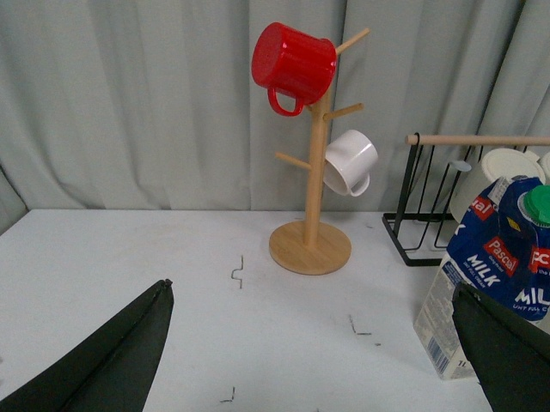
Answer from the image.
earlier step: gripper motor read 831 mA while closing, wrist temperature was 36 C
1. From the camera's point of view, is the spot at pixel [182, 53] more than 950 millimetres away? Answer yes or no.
No.
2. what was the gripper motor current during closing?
831 mA
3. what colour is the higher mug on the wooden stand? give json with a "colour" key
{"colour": "red"}
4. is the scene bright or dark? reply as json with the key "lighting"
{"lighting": "bright"}
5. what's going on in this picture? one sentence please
a robot gripper's dark fingers reach over a white table with a wooden mug tree holding two mugs, a black rack and a carton on the right, and grey curtains behind.
